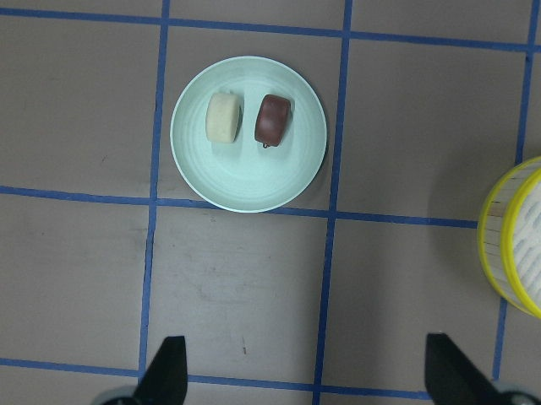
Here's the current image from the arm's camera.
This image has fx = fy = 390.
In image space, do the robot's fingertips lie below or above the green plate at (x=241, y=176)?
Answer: below
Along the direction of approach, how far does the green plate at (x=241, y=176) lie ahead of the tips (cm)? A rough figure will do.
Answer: 37
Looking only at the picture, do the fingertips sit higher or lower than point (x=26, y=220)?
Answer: lower
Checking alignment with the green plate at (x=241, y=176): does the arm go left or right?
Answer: left
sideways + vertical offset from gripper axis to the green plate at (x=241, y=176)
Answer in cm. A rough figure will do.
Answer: left: 5; up: 5
